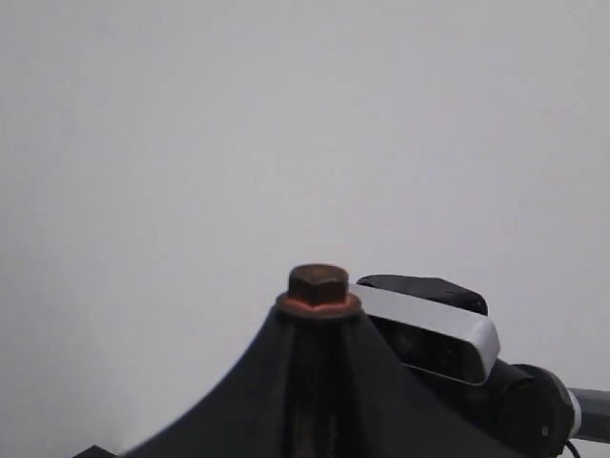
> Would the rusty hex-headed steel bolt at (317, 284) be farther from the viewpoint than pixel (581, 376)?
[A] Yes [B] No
B
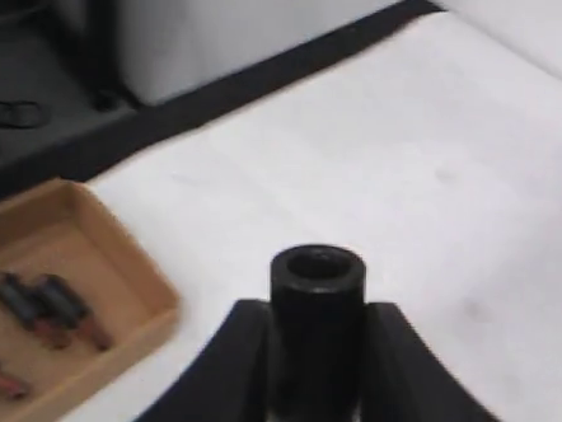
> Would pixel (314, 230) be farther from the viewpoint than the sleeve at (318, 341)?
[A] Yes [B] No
A
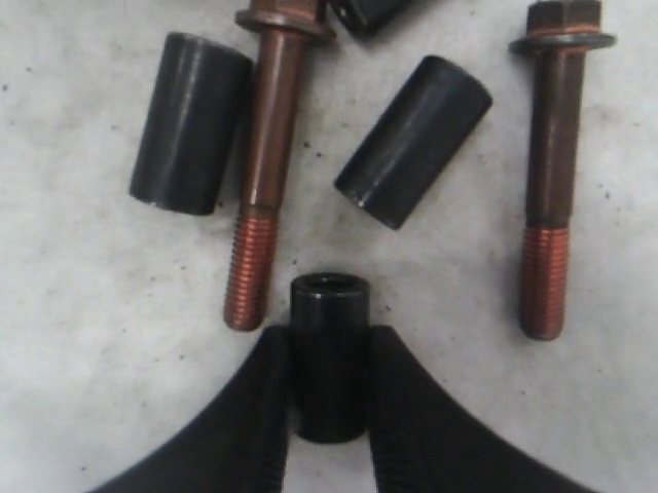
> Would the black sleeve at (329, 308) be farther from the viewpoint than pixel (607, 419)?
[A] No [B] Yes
A
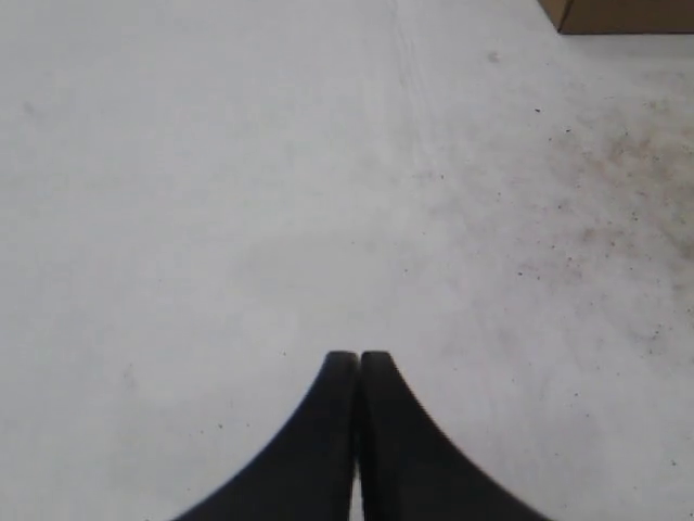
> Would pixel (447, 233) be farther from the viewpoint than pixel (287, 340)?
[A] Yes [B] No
A
